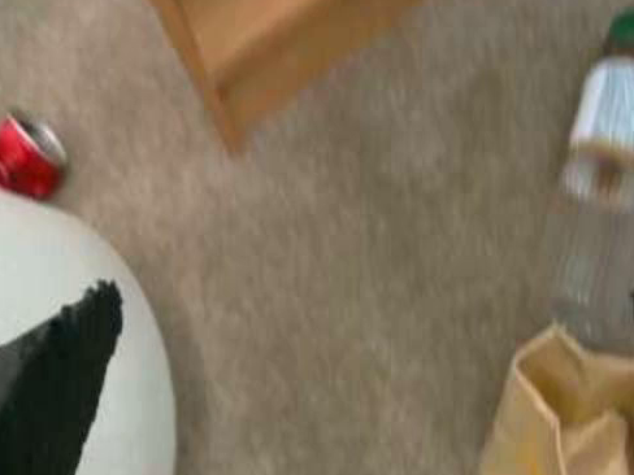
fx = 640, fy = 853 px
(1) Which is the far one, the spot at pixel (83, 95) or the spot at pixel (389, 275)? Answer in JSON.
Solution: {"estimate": "spot at pixel (83, 95)"}
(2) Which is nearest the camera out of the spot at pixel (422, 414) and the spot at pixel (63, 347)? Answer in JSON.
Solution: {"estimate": "spot at pixel (63, 347)"}
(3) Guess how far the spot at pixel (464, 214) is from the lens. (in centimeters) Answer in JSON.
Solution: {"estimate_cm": 45.2}
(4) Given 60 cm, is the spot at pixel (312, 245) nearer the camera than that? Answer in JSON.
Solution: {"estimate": true}
